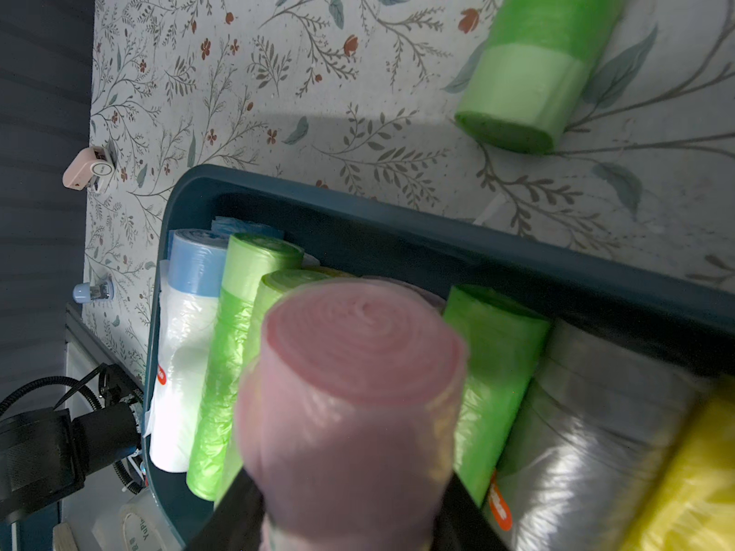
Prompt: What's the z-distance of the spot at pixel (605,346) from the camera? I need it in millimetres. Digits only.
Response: 111

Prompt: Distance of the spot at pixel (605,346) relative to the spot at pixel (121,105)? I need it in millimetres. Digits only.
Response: 533

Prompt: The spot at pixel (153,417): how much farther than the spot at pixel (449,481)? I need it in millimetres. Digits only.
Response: 127

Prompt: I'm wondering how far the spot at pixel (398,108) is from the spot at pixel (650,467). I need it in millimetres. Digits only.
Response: 191

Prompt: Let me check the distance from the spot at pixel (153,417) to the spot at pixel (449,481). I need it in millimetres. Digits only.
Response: 210

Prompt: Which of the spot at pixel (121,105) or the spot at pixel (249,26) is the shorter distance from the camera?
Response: spot at pixel (249,26)

